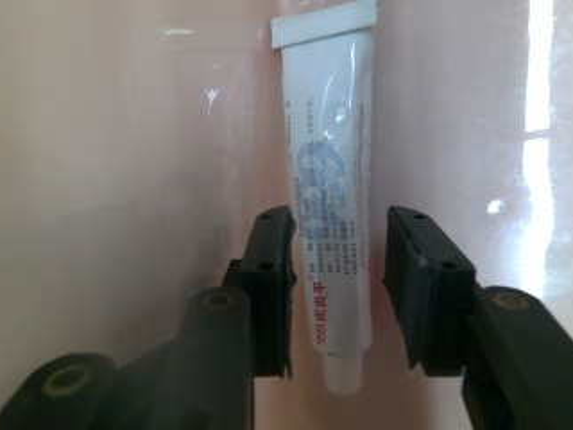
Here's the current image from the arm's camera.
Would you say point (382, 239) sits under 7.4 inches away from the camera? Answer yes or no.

yes

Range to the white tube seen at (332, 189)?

~100 millimeters

